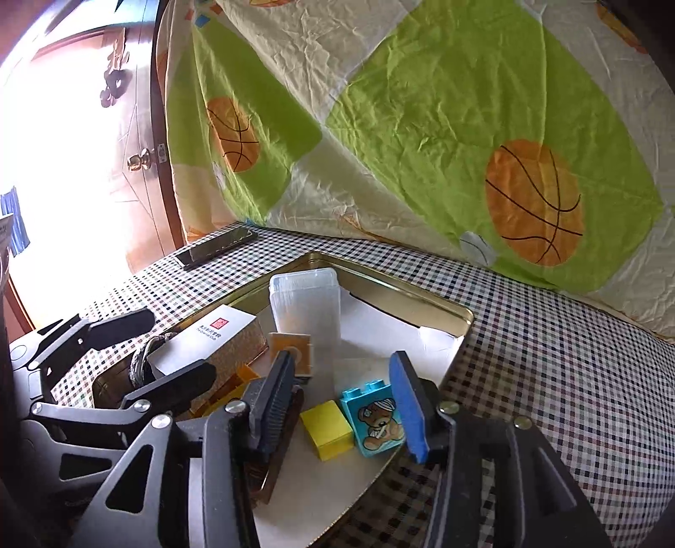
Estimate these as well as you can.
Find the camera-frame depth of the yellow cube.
141 mm.

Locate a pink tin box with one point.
Pink tin box not found.

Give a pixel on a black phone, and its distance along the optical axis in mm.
[217, 249], 424 mm

